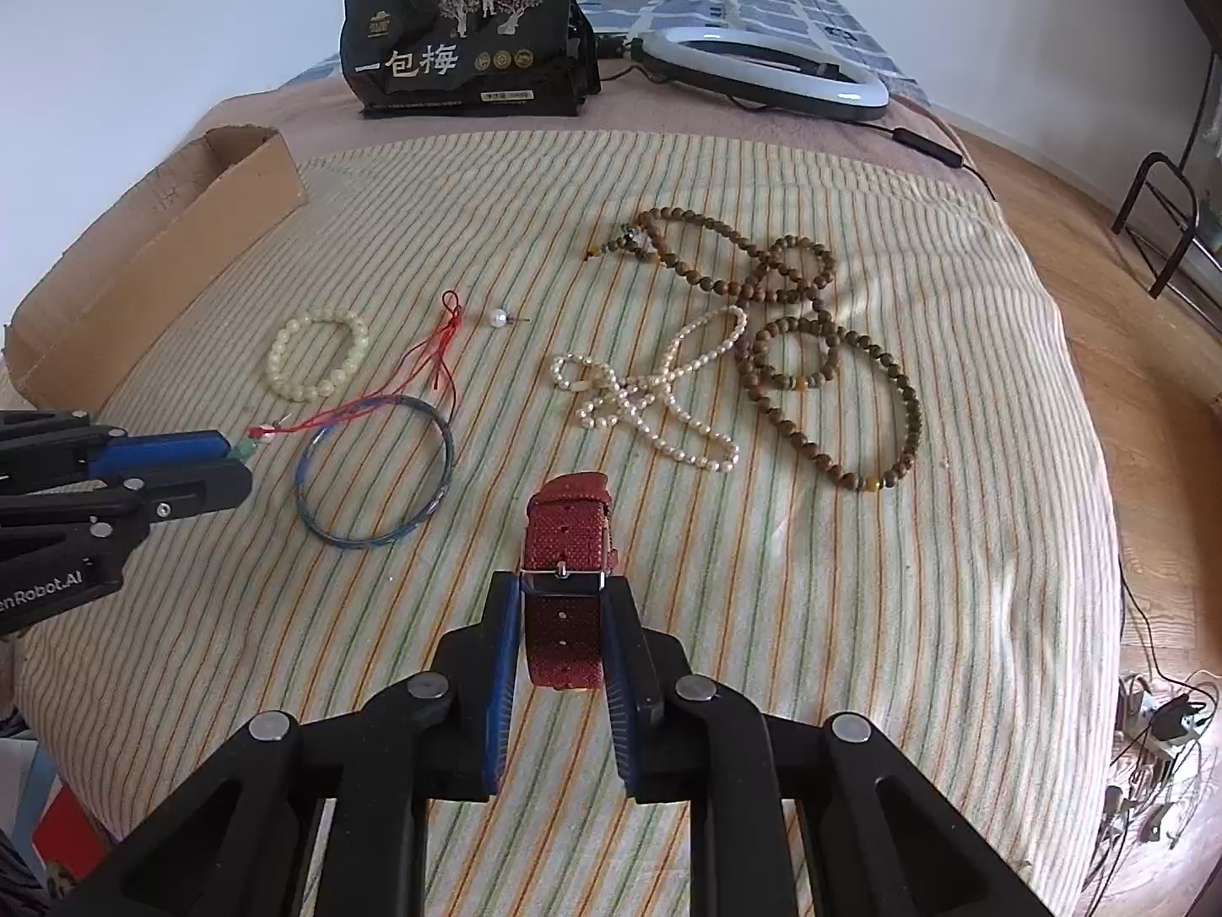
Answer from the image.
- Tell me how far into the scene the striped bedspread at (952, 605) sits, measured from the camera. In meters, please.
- 0.144 m
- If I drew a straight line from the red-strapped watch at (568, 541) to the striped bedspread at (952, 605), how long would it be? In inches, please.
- 5.9 in
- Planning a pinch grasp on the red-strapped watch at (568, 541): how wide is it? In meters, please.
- 0.019 m
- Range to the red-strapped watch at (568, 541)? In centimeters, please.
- 12.3 cm
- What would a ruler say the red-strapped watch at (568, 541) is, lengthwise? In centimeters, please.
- 5.5 cm
